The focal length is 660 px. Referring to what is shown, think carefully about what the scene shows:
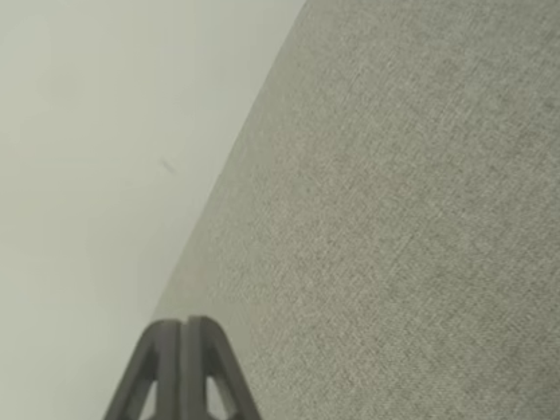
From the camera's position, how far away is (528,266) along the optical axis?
20.2 centimetres

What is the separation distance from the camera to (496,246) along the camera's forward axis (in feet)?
0.710

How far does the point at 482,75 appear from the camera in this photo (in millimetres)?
258

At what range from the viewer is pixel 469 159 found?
0.246m

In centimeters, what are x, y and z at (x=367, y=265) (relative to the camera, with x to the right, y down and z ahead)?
(3.5, 2.2, 27.0)

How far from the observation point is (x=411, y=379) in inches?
8.79

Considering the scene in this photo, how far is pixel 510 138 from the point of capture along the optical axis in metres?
0.232

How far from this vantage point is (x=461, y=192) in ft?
0.793

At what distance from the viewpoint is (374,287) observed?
0.858 ft

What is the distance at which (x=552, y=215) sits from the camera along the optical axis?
8.00 inches

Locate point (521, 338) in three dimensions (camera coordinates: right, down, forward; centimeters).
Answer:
(7.0, 3.7, 19.3)

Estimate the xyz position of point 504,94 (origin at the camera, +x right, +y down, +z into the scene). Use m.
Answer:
(0.076, -0.038, 0.243)
